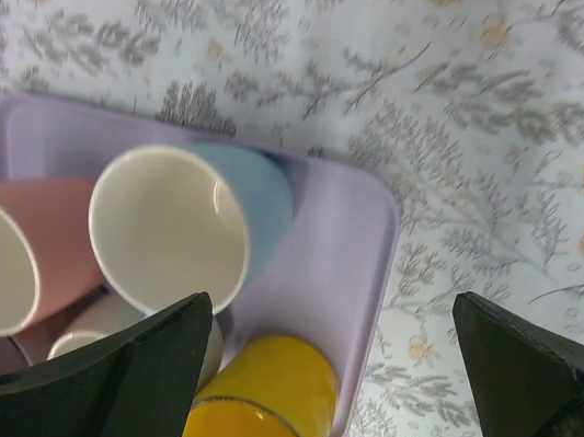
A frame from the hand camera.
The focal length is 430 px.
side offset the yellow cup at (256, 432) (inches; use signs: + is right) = -2
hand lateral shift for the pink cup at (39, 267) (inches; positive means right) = -6
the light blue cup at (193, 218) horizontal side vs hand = left
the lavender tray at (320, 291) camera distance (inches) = 12
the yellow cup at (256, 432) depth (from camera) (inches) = 11
